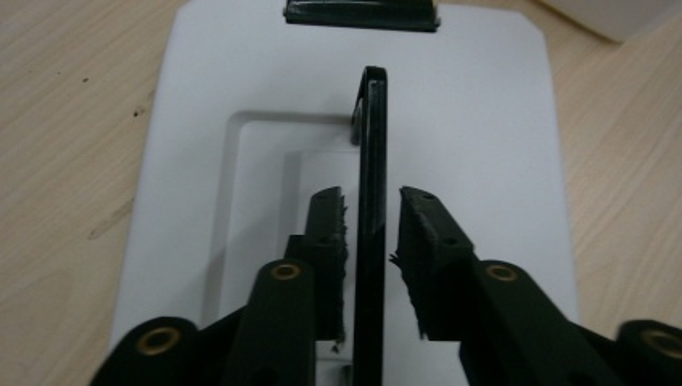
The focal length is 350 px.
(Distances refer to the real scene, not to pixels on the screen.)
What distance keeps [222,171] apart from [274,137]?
0.03 m

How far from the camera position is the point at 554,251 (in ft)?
0.46

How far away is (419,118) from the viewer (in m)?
0.15

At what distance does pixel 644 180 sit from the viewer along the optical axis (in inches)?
6.91

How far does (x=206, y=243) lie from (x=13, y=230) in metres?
0.10

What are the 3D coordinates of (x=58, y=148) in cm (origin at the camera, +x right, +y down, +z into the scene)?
(-13.9, -2.2, 17.0)

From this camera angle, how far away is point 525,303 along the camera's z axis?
62 millimetres

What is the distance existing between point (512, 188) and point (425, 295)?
3.48 inches

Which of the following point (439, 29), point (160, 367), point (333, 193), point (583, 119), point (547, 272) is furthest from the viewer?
point (583, 119)

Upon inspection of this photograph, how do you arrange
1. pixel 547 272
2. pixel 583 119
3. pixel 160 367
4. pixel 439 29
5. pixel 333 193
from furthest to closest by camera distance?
pixel 583 119 → pixel 439 29 → pixel 547 272 → pixel 333 193 → pixel 160 367

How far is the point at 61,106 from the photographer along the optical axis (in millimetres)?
175

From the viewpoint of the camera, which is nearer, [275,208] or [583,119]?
[275,208]

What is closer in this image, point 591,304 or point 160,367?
point 160,367

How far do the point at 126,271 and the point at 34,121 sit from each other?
0.10 m

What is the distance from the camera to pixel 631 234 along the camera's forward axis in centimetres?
16.9

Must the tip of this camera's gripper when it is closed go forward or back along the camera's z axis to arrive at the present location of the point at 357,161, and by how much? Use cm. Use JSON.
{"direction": "forward", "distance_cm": 3.0}

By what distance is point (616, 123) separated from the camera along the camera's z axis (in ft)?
0.60

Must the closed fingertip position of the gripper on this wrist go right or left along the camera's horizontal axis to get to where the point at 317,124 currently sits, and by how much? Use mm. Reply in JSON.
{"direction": "left", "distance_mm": 20}

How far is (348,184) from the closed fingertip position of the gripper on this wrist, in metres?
0.03

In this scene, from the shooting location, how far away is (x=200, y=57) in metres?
0.15

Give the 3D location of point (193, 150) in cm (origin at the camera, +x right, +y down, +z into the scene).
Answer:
(-6.1, -1.8, 14.4)

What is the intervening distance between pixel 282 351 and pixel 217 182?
102mm

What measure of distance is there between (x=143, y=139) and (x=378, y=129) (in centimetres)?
13.1

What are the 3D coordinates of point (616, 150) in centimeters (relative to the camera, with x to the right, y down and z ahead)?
(14.2, -2.2, 17.9)

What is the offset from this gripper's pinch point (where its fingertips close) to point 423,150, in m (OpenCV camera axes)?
(0.026, -0.026, 0.035)

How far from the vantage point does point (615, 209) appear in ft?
0.56
